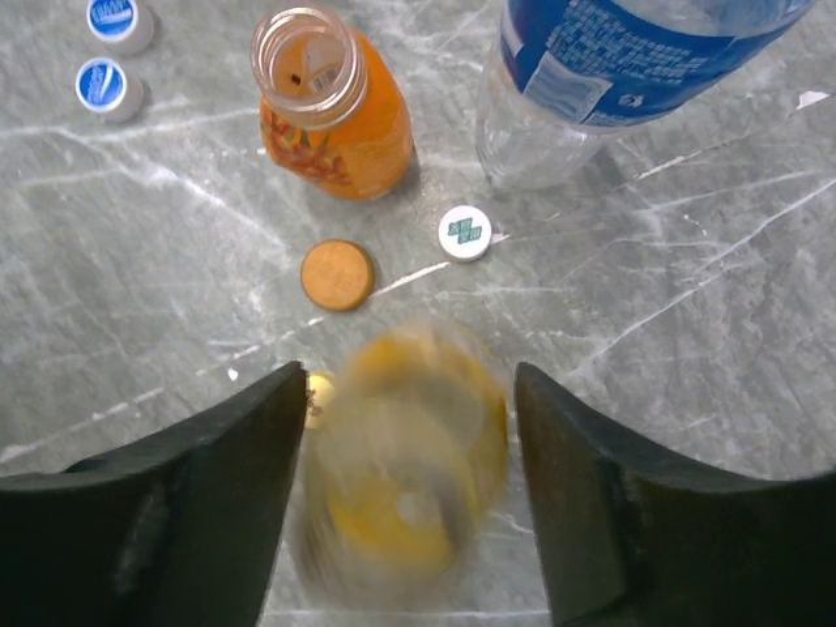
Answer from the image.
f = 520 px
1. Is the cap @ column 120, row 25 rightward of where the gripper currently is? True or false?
False
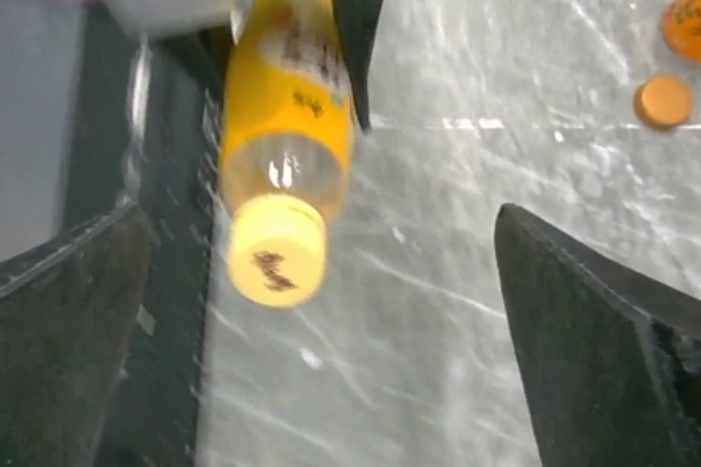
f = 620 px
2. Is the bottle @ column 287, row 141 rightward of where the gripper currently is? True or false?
False
